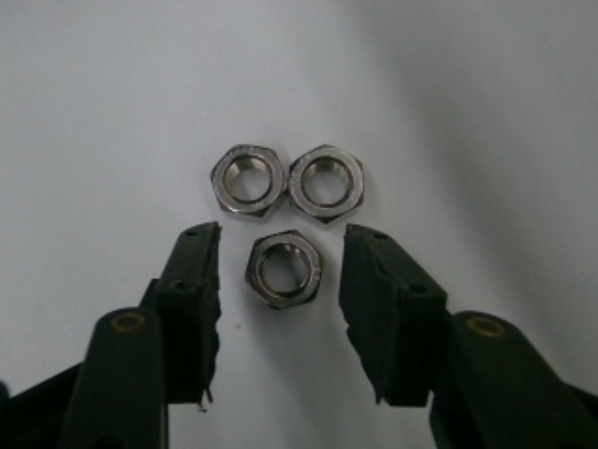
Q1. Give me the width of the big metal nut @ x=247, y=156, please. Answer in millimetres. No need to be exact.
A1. 22 mm

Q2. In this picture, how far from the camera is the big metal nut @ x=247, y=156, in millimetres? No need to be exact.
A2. 122 mm

